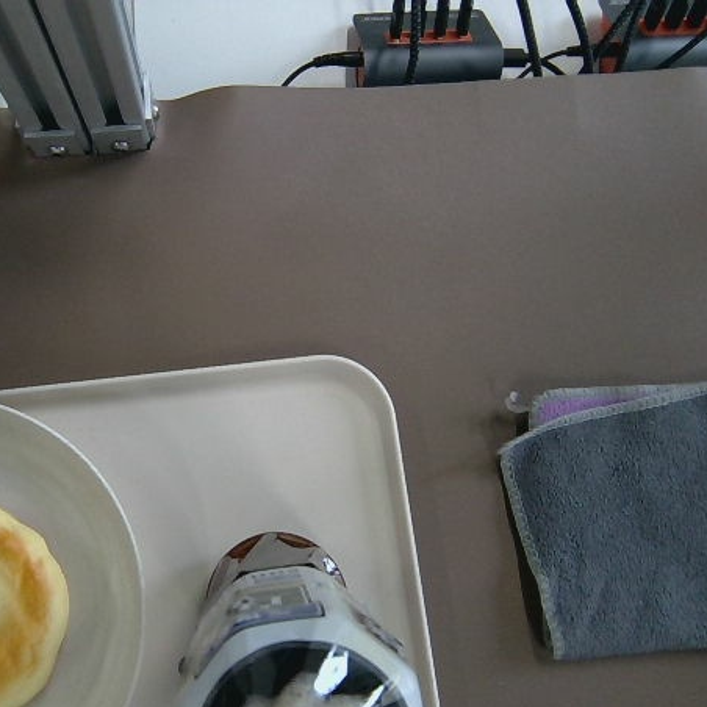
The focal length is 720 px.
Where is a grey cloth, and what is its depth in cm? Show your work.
Pixel: (638, 509)
Edge pixels: (619, 386), (634, 653)
Apparent span = √((634 - 619)² + (653 - 386)²) = 267 px
Actual span ≈ 12.6 cm
Depth = focal length × actual span / apparent span = 720 × 12.6 / 267 = 34.0 cm
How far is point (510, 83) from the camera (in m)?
0.398
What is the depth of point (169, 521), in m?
0.354
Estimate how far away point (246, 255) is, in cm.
38.0
